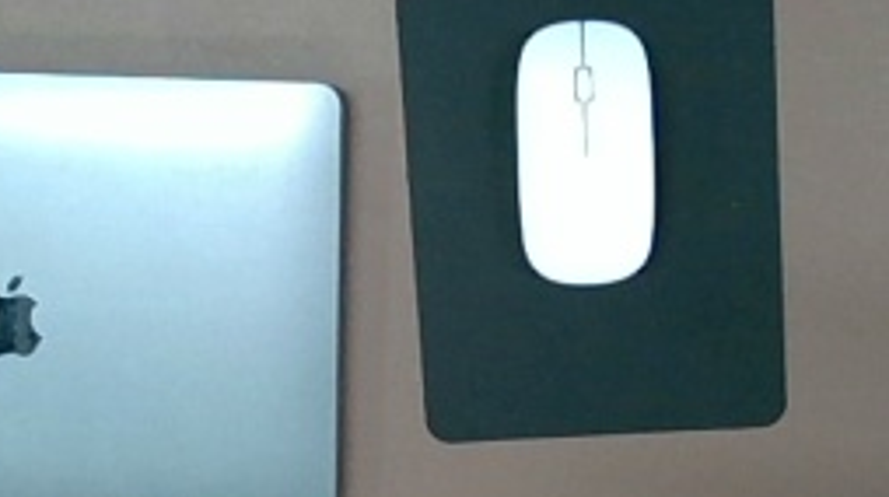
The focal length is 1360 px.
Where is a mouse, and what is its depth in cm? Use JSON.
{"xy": [582, 71], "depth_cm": 57.4}
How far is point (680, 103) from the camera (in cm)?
59.8
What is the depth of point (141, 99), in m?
0.596
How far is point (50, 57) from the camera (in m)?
0.604
